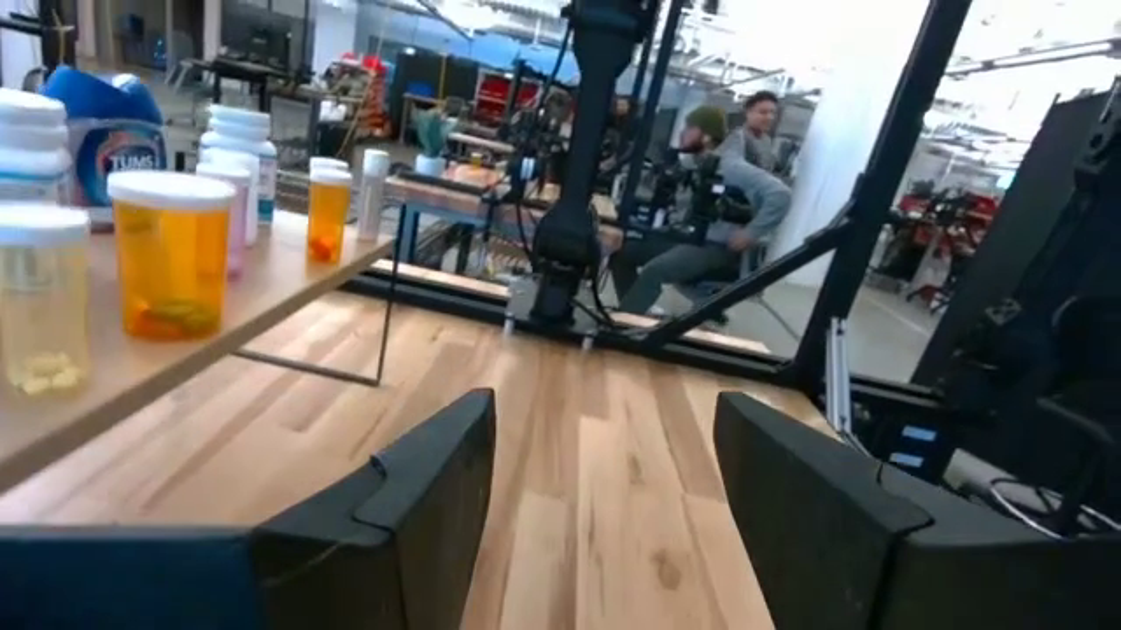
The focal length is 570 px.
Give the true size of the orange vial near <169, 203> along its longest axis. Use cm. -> Approximately 7.3 centimetres.
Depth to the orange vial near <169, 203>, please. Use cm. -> Approximately 22.2 centimetres.
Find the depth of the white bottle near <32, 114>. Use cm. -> Approximately 24.4 centimetres.
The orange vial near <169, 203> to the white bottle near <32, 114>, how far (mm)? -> Approximately 89 millimetres.
